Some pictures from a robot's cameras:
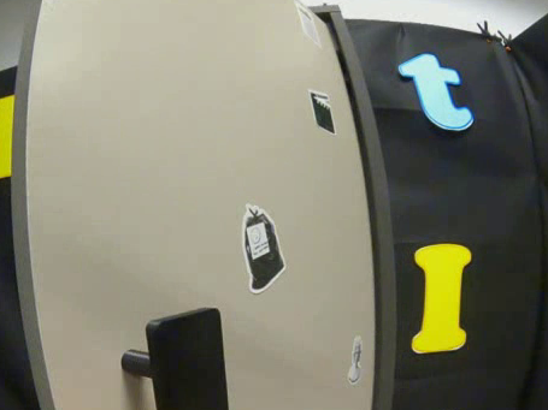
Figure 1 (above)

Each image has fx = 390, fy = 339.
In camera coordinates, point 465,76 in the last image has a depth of 98.3 centimetres.
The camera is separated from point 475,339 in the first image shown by 86.7 centimetres.
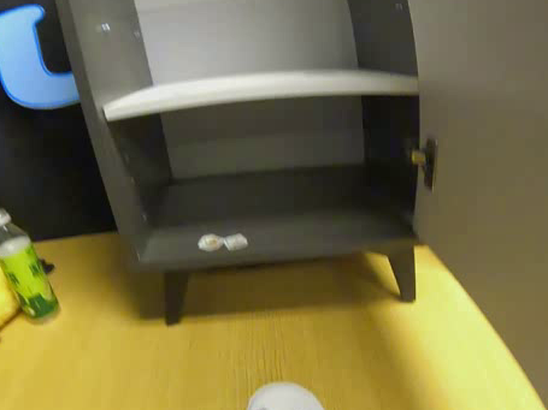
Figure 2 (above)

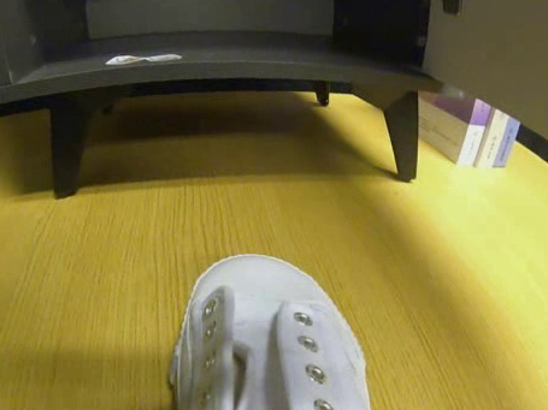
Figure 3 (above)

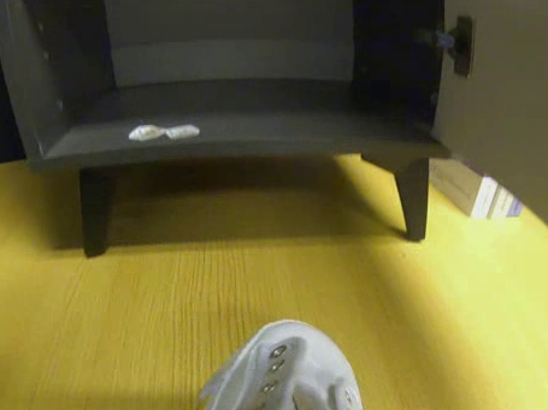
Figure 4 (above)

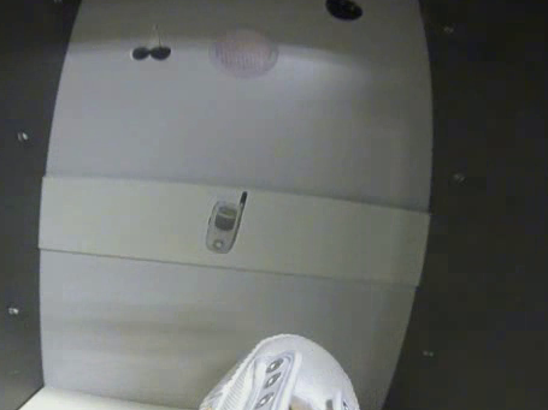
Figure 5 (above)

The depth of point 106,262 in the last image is 30.9 centimetres.
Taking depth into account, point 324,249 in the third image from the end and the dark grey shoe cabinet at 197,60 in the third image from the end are 18.4 centimetres apart.
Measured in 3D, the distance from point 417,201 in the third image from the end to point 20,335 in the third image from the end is 34.7 centimetres.
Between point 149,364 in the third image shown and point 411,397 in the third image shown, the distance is 14.6 centimetres.
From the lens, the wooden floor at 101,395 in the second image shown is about 37.2 centimetres away.
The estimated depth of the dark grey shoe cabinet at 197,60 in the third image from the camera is 27.5 centimetres.
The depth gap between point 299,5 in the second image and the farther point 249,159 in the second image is 13.6 centimetres.
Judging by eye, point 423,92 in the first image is 96.4 centimetres from the camera.
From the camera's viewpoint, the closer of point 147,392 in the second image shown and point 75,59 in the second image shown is point 75,59 in the second image shown.
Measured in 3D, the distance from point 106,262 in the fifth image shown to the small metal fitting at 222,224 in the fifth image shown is 10.6 centimetres.
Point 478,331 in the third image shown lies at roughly 22.9 centimetres from the camera.
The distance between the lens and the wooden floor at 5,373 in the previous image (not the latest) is 21.5 centimetres.
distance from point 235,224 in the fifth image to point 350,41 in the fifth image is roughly 22.5 centimetres
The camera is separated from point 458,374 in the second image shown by 38.9 centimetres.
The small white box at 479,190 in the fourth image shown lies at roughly 43.6 centimetres from the camera.
